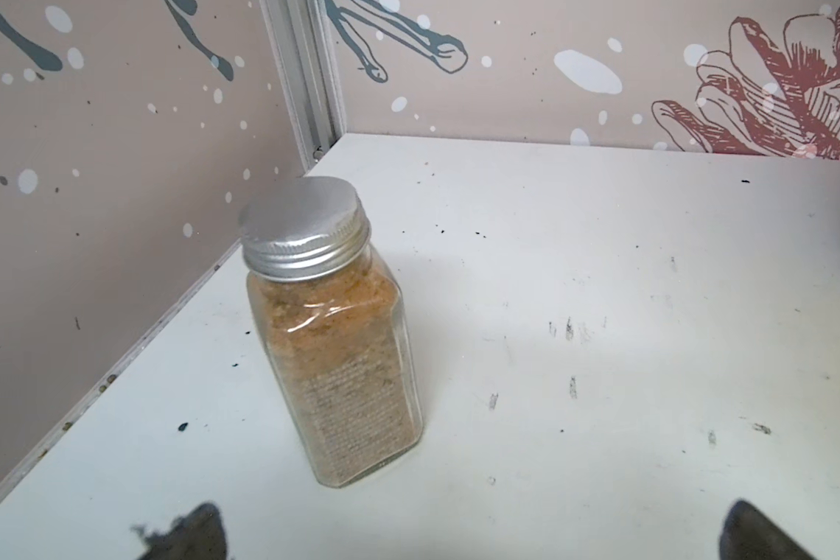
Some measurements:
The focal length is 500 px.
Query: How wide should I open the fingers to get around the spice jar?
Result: 0.048m
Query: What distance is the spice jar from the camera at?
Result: 0.167m
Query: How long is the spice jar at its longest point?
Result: 0.118m
